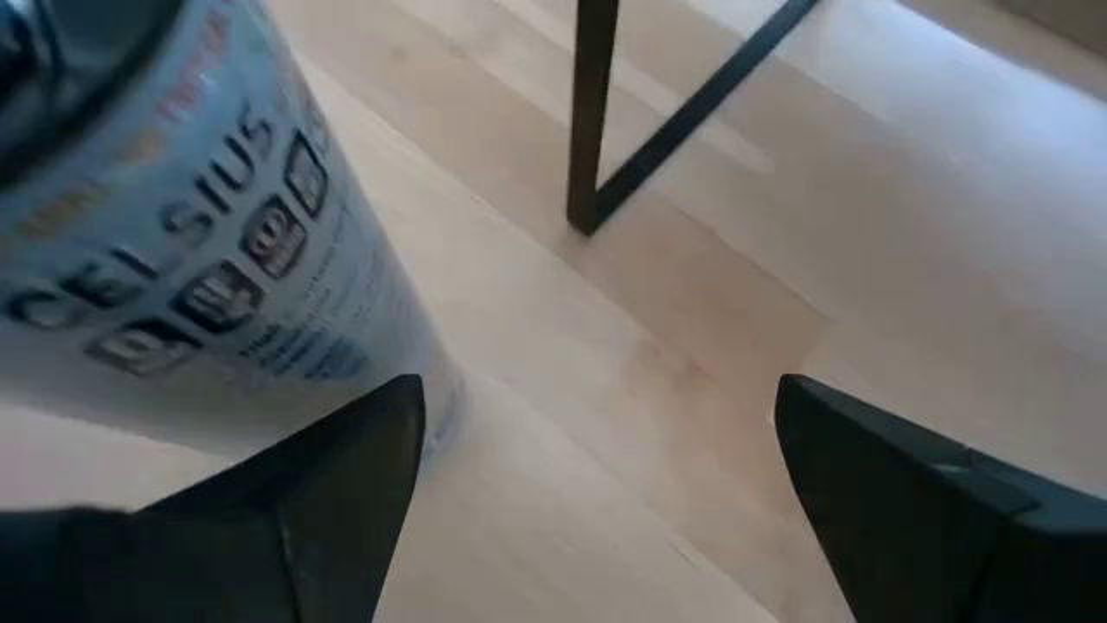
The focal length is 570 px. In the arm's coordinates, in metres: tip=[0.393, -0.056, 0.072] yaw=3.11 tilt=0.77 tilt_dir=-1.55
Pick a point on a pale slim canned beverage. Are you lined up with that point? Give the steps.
Pale slim canned beverage: pixel (151, 130)
Going straight down, the gripper lands at: (594, 465)
Offset right in the image ≈ -0.040 m
Offset up in the image ≈ 0.007 m
Image right, in the arm's axes = (cos(yaw), sin(yaw)) = (cos(3.11), sin(3.11)) = (-1.000, 0.032)
Image up, in the arm's axes = (-sin(yaw), cos(yaw)) = (-0.032, -1.000)
Move = offset right × image right + offset up × image up = -0.040 × (-1.000, 0.032) + 0.007 × (-0.032, -1.000) = (0.040, -0.008) m
Target = tip + move = (0.393, -0.056) + (0.040, -0.008) = (0.433, -0.064) m
Distance to move = √(0.040² + (-0.008)²) = 0.041 m
Lined up (within 0.02 m)? 0.041 ≥ 0.02, so no
